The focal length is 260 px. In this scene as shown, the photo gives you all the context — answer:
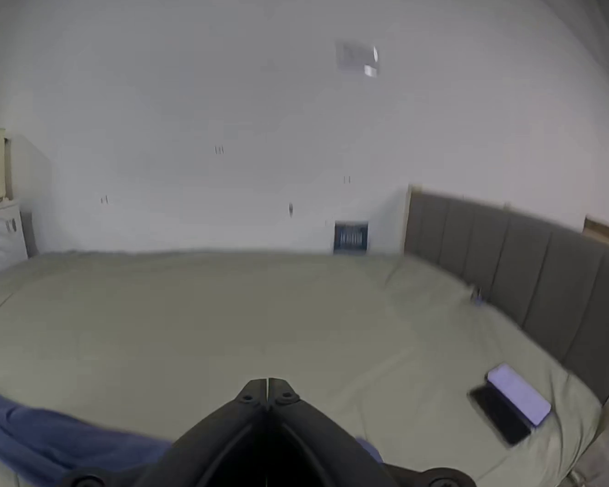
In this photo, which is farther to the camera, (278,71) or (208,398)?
(278,71)

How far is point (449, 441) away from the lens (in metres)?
0.299

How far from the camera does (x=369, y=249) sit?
1371 mm

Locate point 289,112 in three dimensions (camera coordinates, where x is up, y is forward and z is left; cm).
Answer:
(63.9, 118.0, 5.5)

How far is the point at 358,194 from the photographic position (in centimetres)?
130.7

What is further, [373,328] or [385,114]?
[385,114]

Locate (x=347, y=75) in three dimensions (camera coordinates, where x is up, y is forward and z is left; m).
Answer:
(0.870, 1.186, -0.245)

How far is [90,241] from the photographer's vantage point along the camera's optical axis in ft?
3.629

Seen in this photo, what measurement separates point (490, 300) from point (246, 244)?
3.474 feet

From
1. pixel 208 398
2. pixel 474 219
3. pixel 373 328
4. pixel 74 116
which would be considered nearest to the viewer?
pixel 208 398

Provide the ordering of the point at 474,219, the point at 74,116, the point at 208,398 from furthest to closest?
the point at 74,116 → the point at 474,219 → the point at 208,398

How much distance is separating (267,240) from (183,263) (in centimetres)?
42.4

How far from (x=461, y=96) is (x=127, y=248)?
2.143 metres

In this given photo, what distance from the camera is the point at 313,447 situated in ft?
0.192

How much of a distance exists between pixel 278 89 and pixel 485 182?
1.358m

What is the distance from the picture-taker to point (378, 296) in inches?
34.17

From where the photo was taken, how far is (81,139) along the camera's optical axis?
0.997 metres

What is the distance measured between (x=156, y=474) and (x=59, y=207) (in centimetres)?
169.8

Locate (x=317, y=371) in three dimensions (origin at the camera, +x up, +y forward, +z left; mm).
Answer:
(-251, 475, -31)

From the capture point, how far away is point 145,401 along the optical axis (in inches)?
12.56

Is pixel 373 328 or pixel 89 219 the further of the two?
pixel 89 219

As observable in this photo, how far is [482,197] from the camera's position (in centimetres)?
144.1

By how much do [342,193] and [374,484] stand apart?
130.0 centimetres
